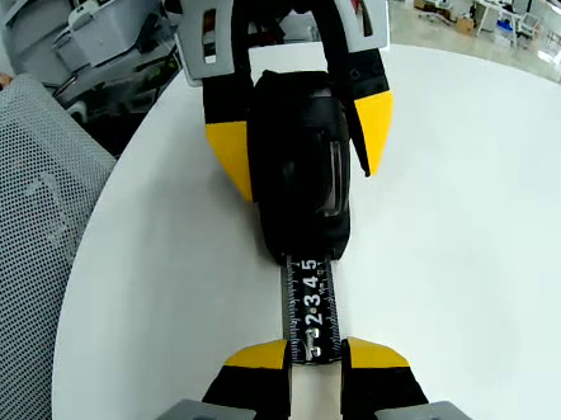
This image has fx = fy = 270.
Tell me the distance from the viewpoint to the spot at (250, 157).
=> Around 5.4 in.
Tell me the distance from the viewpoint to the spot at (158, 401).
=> Around 4.4 in.
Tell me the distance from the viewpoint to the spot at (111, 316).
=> Around 5.7 in.
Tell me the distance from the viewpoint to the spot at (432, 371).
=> Around 4.0 in.
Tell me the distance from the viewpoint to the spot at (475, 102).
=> Around 9.0 in.
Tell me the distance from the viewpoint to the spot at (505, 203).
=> Around 5.8 in.
